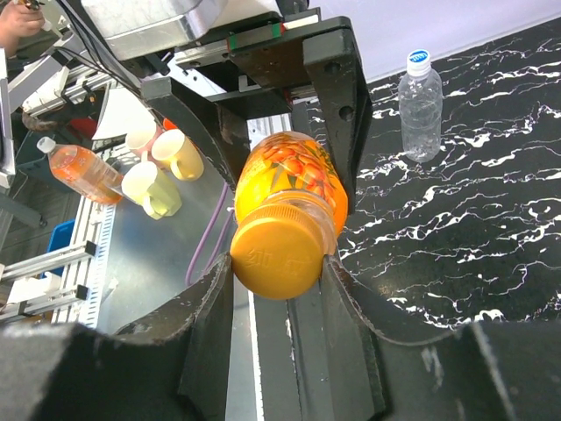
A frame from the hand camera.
Would turning the camera to the right make the orange bottle seen at (76, 167) drift toward the edge of the frame?
=> yes
From the camera's view, which side of the cap seen at (277, 243) faces away from the orange bottle seen at (76, 167), right or left, so a sideways reach there won't hit the orange bottle seen at (76, 167)?
=> right
Is the statement that the cap seen at (277, 243) outsizes the orange bottle seen at (76, 167) in real life untrue?
=> yes
